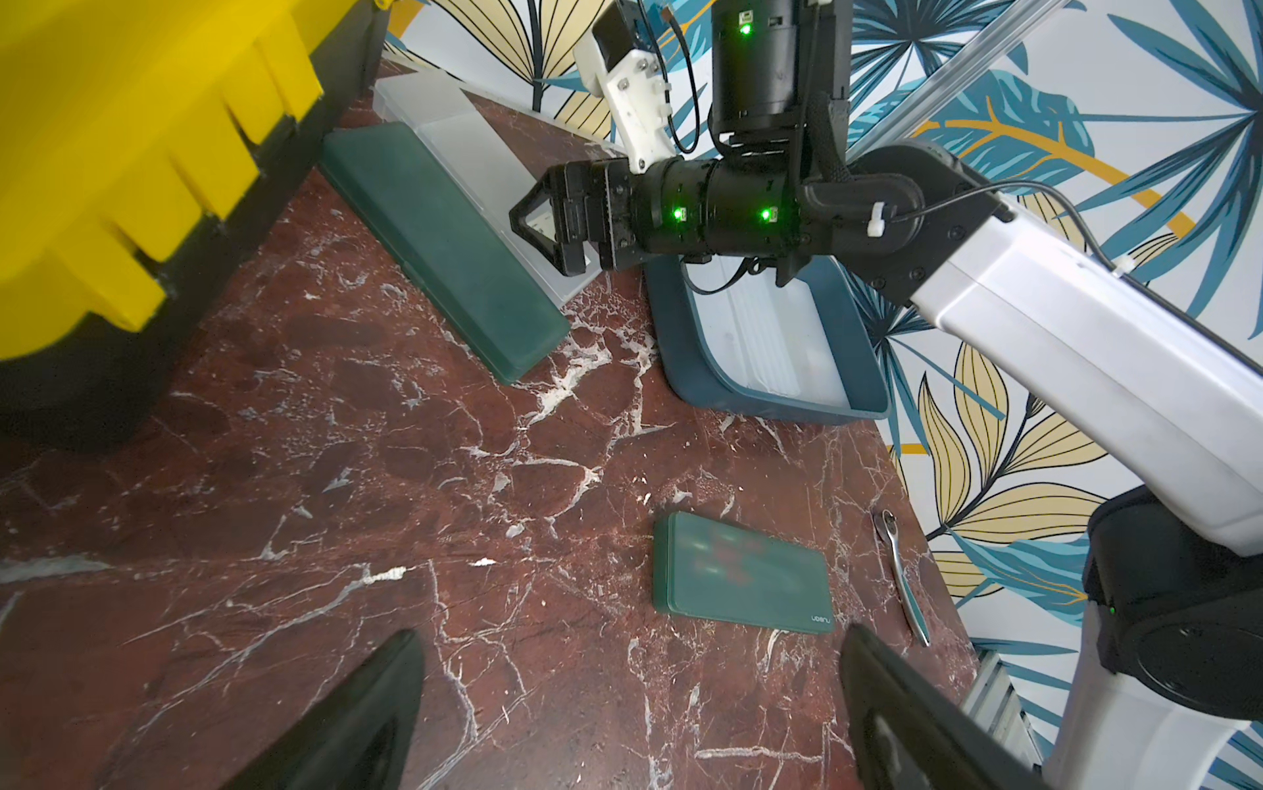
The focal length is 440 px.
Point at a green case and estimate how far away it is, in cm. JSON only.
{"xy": [379, 166], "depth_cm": 31.0}
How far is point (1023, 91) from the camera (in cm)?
60.5
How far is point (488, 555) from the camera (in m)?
0.281
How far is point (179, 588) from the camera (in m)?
0.198
